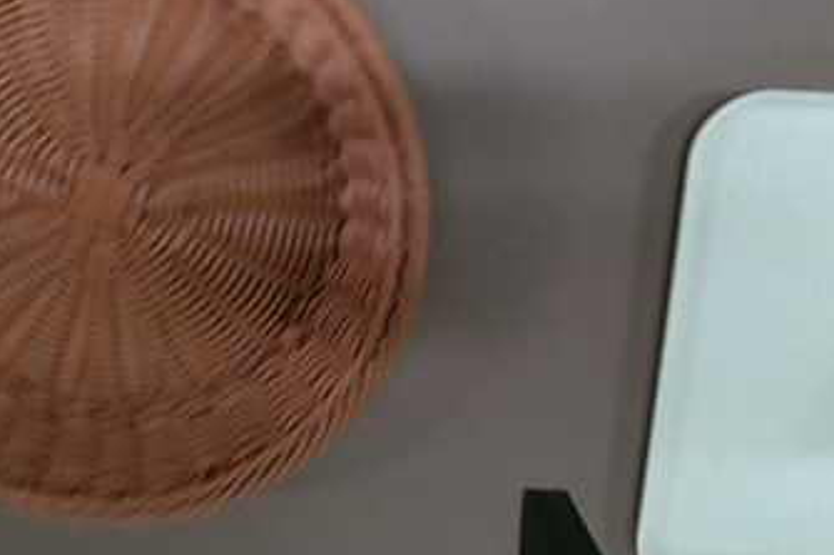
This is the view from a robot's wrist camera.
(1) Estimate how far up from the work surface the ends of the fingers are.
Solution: 30.2 cm
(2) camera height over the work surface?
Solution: 44.6 cm
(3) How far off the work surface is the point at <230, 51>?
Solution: 1.6 cm
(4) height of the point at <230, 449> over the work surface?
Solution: 4.4 cm
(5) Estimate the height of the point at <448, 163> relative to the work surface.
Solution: 0.0 cm
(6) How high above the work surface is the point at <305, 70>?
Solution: 2.3 cm
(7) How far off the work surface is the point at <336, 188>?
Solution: 1.9 cm
